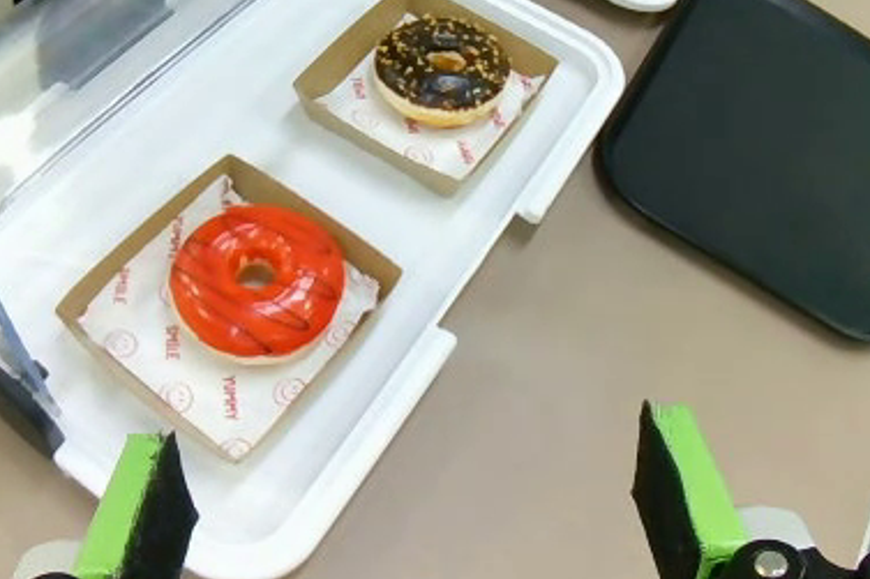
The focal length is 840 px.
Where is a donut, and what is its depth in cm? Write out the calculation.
Location: (259, 268)
Edges: (185, 242), (329, 322)
Size in pixels = sqrt((329 - 185)**2 + (322 - 242)**2) = 165 px
True size ~ 8.8 cm
Distance from the camera = focal length * true size / size in pixels = 840 * 8.8 / 165 = 44.8 cm
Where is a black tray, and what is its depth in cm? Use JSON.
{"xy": [767, 134], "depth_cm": 60.6}
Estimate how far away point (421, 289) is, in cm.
47.6
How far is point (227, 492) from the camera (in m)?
0.397
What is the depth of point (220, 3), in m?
0.335
